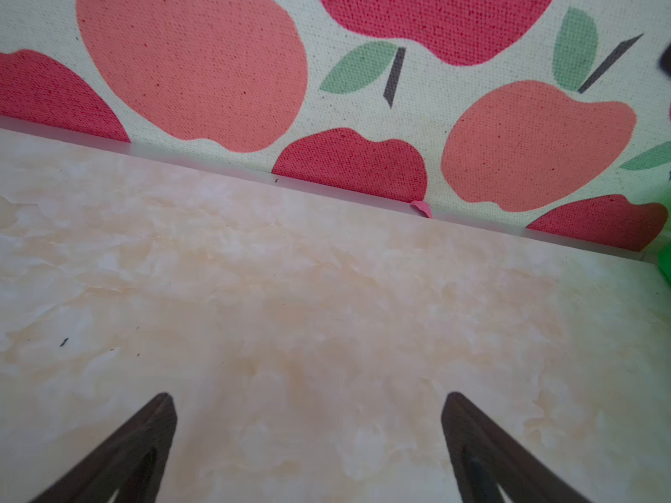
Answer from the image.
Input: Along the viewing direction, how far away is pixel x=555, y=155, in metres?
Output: 0.324 m
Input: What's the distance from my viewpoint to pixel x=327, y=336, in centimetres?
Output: 20.5 cm
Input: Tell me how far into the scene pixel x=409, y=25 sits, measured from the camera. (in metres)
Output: 0.229 m
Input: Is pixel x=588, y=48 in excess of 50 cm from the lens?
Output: no
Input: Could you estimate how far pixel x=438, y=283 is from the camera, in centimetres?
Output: 26.5 cm
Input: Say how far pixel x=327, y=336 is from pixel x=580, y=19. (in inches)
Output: 12.0 in
